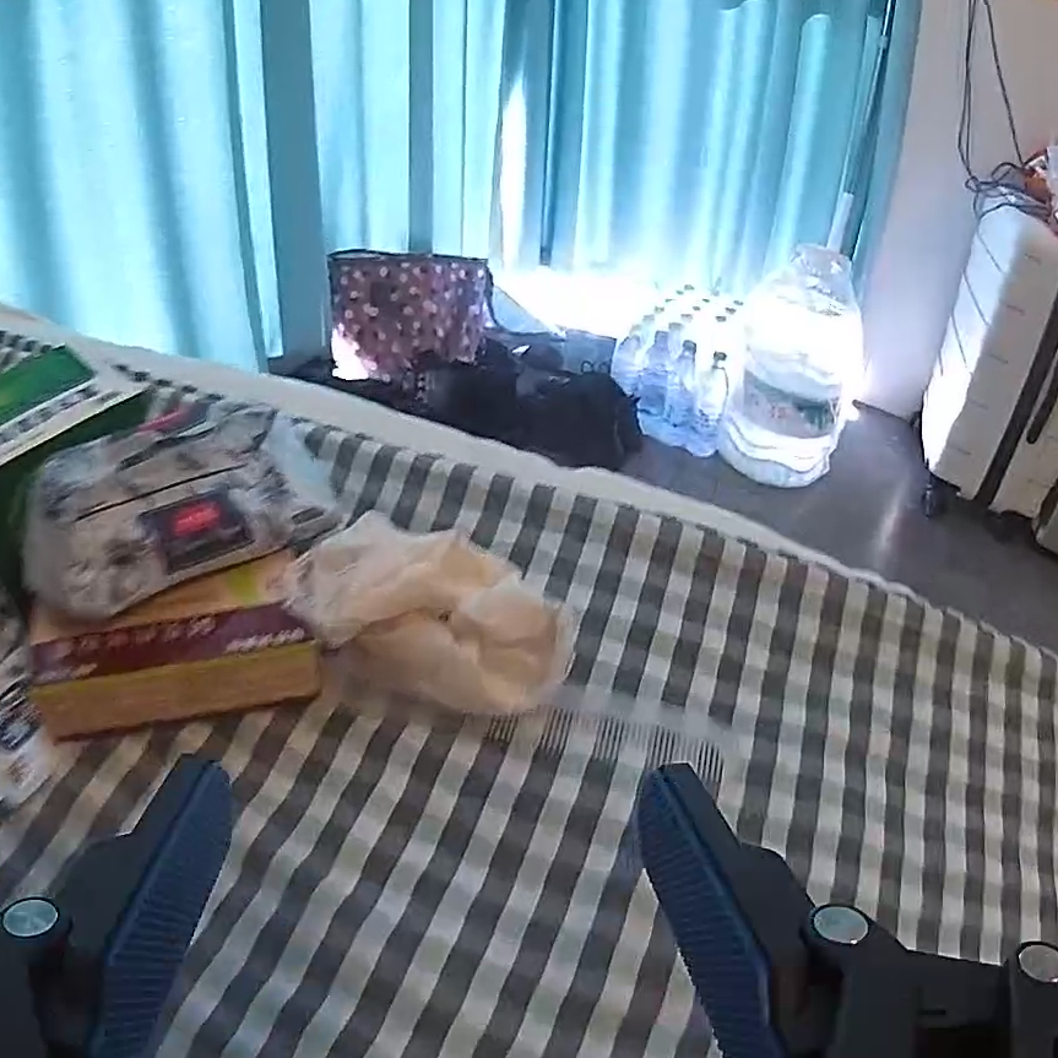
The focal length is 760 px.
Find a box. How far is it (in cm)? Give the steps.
Position in the image: (216, 643)
Endpoints: (159, 595), (184, 718)
Size in pixels = √((184 − 159)² + (718 − 595)²) = 126 px
Actual size ≈ 4.2 cm
Depth = focal length × actual size / size in pixels = 760 × 4.2 / 126 = 25.3 cm
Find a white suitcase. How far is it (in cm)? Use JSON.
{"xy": [1034, 327], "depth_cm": 97.9}
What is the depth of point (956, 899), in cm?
18.6
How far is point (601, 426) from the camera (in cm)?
138.4
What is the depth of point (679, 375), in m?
1.344
